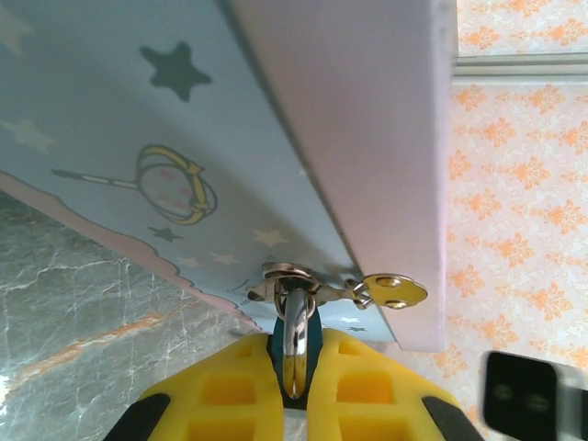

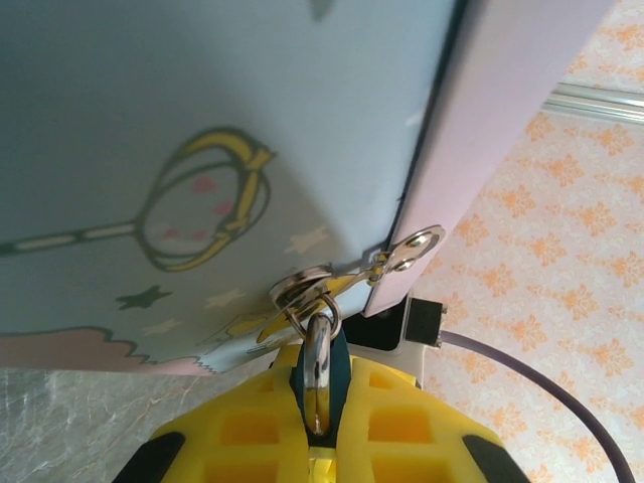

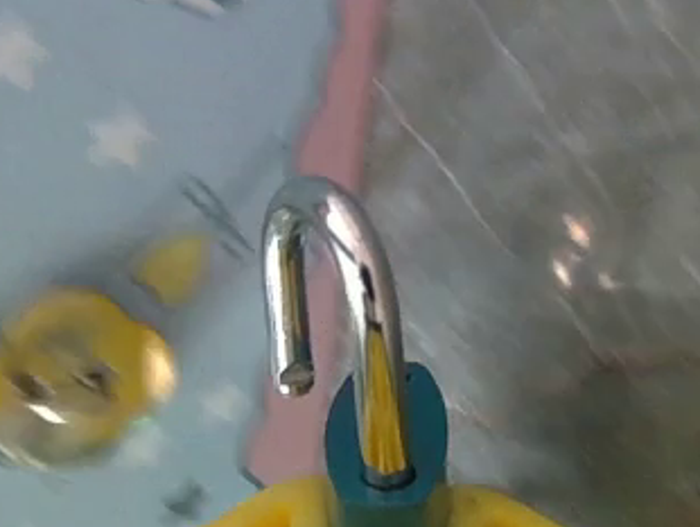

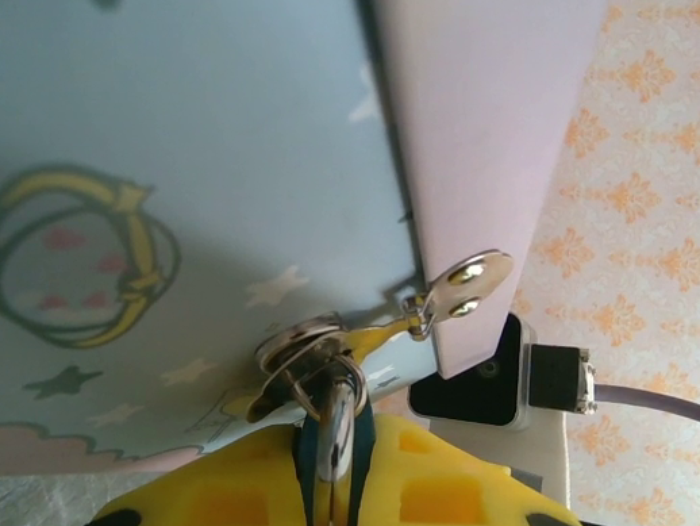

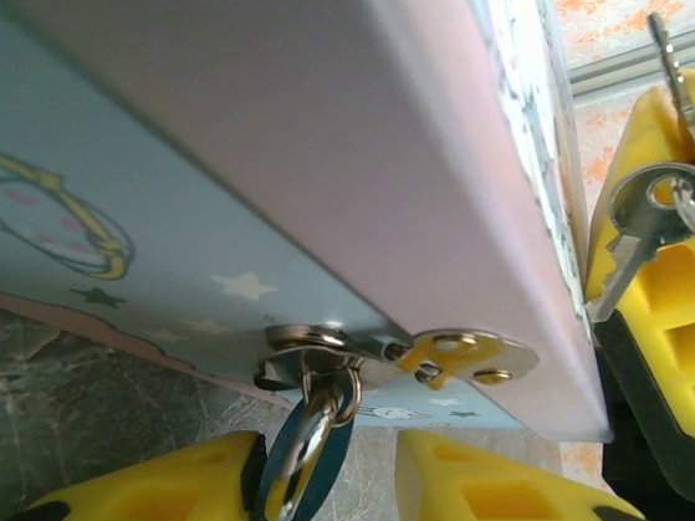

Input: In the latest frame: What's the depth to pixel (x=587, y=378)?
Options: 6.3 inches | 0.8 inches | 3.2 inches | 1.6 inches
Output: 3.2 inches
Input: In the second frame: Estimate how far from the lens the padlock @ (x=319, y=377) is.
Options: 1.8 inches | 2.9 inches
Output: 2.9 inches
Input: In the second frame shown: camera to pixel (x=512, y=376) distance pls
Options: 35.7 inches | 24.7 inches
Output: 24.7 inches
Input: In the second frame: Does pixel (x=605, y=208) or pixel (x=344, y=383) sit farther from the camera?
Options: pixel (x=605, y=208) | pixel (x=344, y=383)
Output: pixel (x=605, y=208)
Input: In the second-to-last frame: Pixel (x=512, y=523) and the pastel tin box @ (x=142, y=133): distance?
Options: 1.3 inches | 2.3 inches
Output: 2.3 inches
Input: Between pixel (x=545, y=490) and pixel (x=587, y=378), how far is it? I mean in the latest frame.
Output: 0.8 inches
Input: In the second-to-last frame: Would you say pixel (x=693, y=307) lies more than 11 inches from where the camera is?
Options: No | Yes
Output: Yes
